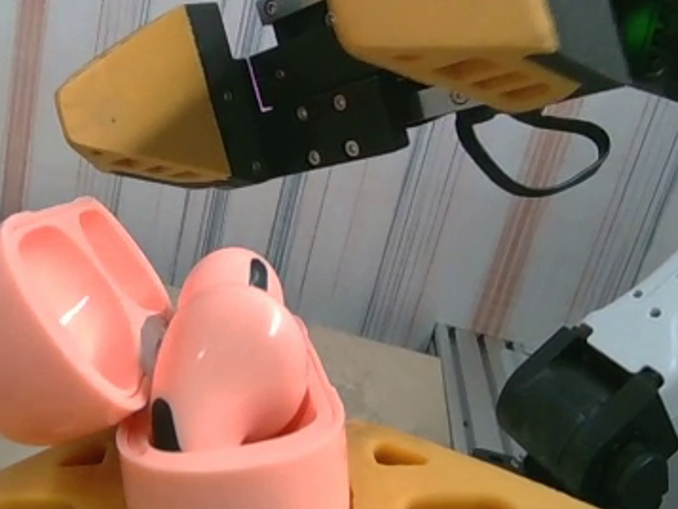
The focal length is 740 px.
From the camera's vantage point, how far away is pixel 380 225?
76.3 cm

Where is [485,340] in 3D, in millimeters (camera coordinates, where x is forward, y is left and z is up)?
(788, -145, -85)

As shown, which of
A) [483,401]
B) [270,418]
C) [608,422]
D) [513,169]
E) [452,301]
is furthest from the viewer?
[452,301]

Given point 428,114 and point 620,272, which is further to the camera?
point 620,272

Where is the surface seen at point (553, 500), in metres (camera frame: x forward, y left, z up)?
(0.073, -0.019, -0.022)

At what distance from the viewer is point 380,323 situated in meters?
0.801

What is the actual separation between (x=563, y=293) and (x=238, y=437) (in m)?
0.749

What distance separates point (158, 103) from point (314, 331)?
1.680 feet

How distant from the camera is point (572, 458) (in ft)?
1.404

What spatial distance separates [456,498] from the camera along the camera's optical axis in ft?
0.243

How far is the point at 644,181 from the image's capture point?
738mm

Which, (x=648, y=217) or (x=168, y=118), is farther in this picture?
(x=648, y=217)

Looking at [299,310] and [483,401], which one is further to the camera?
[299,310]

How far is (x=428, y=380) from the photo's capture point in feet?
2.252

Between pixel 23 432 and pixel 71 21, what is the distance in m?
0.725

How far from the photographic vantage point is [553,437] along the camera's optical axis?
0.437 m

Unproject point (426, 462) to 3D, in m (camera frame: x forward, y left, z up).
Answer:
(0.080, -0.009, -0.021)

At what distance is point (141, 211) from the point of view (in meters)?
0.771

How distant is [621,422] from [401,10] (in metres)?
0.347

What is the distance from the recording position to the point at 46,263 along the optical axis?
72 mm

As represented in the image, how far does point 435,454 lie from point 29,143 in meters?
0.764

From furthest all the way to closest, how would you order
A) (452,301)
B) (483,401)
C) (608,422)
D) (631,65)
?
1. (452,301)
2. (483,401)
3. (608,422)
4. (631,65)
